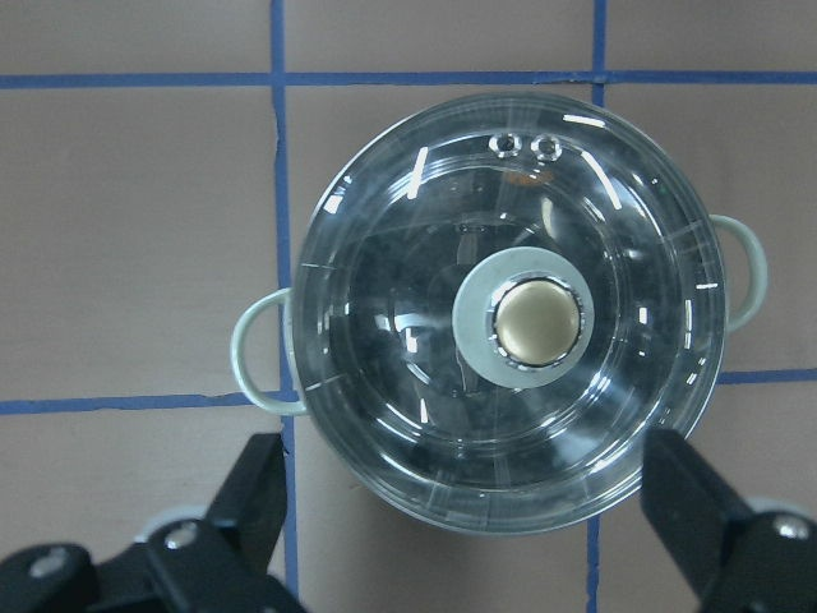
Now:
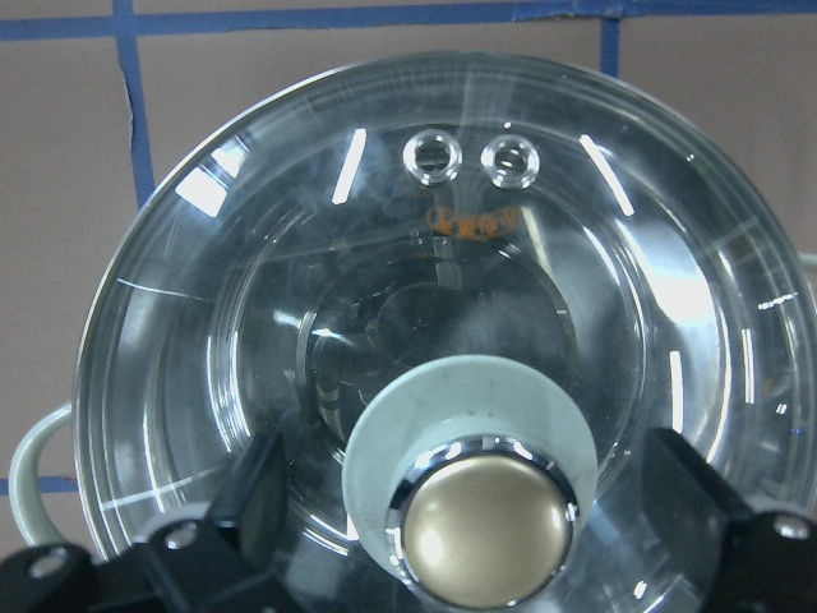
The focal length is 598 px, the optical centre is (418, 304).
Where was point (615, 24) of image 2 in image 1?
[601, 88]
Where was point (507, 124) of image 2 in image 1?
[540, 131]
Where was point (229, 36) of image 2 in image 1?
[346, 88]
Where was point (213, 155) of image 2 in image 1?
[380, 146]
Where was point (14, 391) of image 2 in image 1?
[177, 328]
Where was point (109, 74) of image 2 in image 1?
[264, 110]
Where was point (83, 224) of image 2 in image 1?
[238, 210]
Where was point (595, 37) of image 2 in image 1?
[588, 95]
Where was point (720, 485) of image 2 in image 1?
on the gripper
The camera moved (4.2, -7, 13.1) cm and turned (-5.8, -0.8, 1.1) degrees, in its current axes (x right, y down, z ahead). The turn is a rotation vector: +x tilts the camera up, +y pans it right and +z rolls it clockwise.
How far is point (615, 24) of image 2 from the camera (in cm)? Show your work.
Same point in image 1: (601, 88)
Lens distortion: small
With the camera's turn undone = (601, 88) rotated by (5.8, 0.8, -1.1) degrees = (613, 12)
Shift in y = 12 − 24 = -12 px
Pixels from centre = 12 − 304 = -292 px
Depth = (focal length × move down − pixels from centre × move ahead) ÷ shift = (598 × (-7) − (-292) × 13.1) ÷ (-12) = (-4186 − (-3825.2)) ÷ (-12) = -360.8 ÷ (-12) = 30.1 cm
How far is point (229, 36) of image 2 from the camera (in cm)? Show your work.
Same point in image 1: (346, 88)
Lens distortion: small
With the camera's turn undone = (346, 88) rotated by (5.8, 0.8, -1.1) degrees = (347, 19)
Shift in x = 347 − 229 = 118 px
Pixels from centre = 347 − 418 = -71 px
Depth = (focal length × move right − pixels from centre × move ahead) ÷ shift = (598 × 4.2 − (-71) × 13.1) ÷ 118 = (2511.6 − (-930.1)) ÷ 118 = 3441.7 ÷ 118 = 29.2 cm
